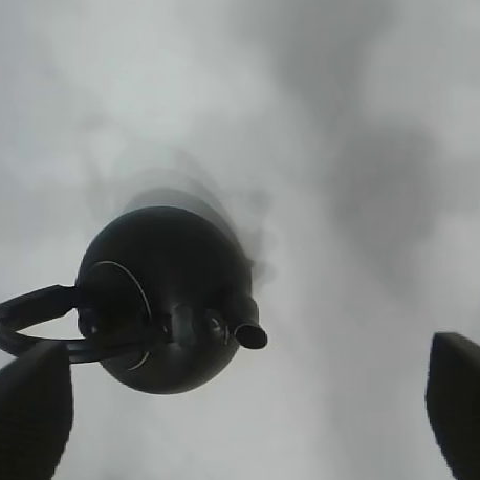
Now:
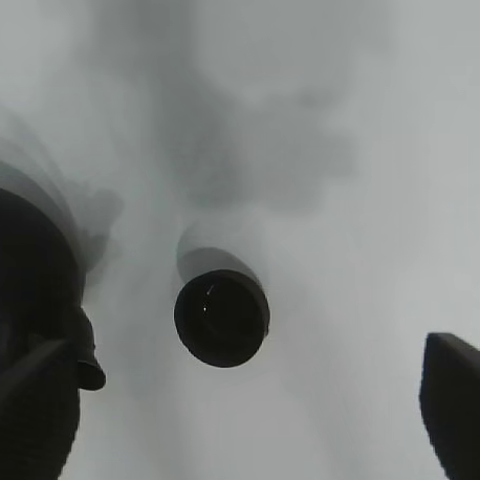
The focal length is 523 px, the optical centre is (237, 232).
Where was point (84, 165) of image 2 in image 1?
[237, 176]
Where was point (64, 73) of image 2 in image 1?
[212, 105]
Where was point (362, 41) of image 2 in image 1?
out of view
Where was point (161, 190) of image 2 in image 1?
[302, 183]
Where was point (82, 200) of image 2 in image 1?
[240, 207]
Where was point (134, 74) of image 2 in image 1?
[266, 89]
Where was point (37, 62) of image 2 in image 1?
[191, 101]
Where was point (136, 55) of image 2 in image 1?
[265, 72]
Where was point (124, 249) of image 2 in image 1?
[279, 243]
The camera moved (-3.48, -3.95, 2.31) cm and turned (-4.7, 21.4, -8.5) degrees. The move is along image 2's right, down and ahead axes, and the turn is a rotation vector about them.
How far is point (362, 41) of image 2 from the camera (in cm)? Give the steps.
Match in image 1: out of view, so can't triangulate
Depth by eye ≈ 28.6 cm
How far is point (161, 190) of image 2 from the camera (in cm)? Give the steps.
Match in image 1: (302, 183)
Lens distortion: small
Corrected for the turn = (302, 183) rotated by (4.7, -21.4, 8.5) degrees = (114, 133)
Parallax in y = 133 - 190 = -57 px
Pixels from centre = 133 - 232 = -99 px
Depth = (focal length × move down - pixels from centre × move ahead) / parallax = (523 × (-3.95) - (-99) × 2.31) / (-57) = (-2065.85 - (-228.69)) / (-57) = -1837.16 / (-57) = 32.2 cm
